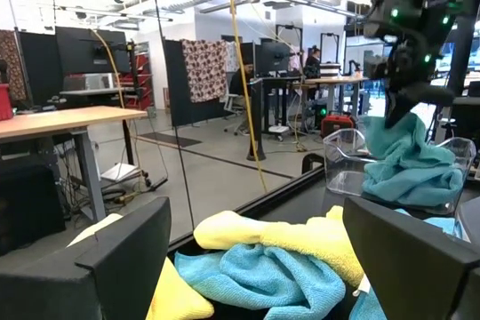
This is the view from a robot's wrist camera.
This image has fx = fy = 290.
Q1. If you guide a person sharing the camera's view toward the yellow towel @ <318, 238> by clock directions, with 12 straight ahead, is it closer to 9 o'clock or 3 o'clock?
A1. 3 o'clock

Q2. If the camera pans right, does the yellow towel @ <318, 238> leave the frame earlier or later than whatever is at the centre right now?
A2. later

